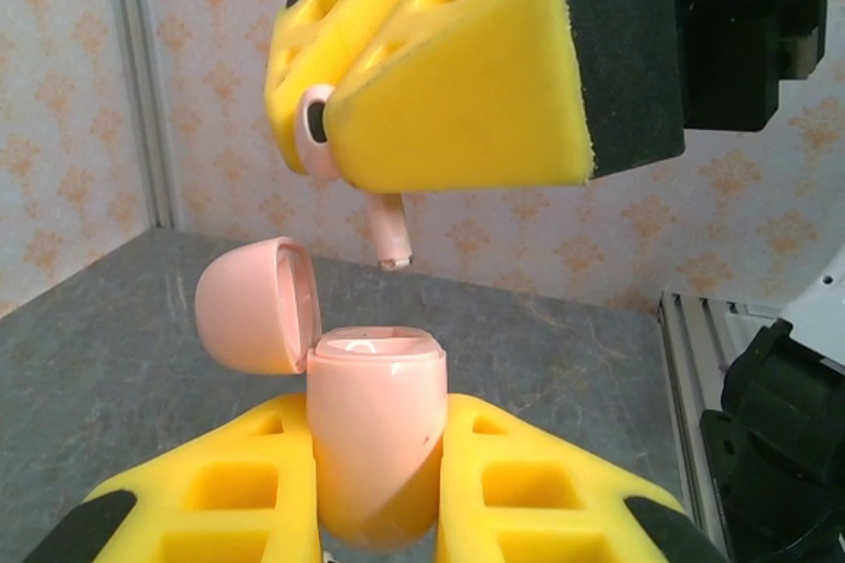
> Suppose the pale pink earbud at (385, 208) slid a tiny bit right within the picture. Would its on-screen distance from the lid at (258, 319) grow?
yes
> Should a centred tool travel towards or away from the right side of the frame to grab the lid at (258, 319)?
away from
